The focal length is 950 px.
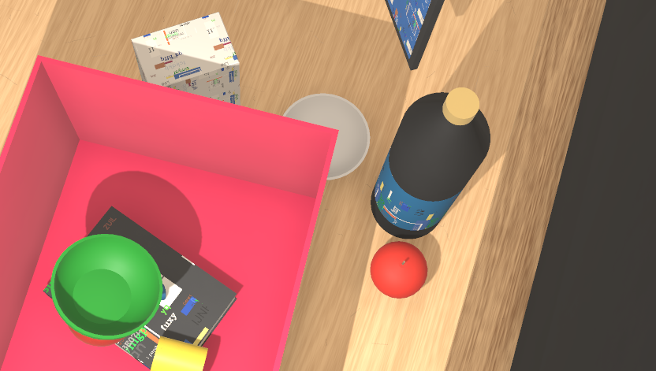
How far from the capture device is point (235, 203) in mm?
1111

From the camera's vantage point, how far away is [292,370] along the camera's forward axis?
3.479 feet

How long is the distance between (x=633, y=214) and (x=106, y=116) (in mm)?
793

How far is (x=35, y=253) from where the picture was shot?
3.465 ft

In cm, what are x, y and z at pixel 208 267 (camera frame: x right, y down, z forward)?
(-13.7, 9.4, 108.5)

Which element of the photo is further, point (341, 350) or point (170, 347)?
point (341, 350)

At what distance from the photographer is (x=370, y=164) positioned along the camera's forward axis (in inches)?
44.96

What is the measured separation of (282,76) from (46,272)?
364 mm

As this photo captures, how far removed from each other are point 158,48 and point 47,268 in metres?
0.287

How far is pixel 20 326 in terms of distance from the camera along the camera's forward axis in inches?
41.29

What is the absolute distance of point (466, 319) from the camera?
1.869 m

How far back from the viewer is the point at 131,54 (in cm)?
116.1

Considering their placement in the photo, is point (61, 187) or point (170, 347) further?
point (61, 187)

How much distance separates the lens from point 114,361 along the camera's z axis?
1045 millimetres

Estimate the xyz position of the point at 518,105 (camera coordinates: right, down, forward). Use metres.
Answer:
(0.237, -0.100, 1.181)

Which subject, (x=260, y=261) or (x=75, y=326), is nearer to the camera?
(x=75, y=326)

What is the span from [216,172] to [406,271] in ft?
0.835
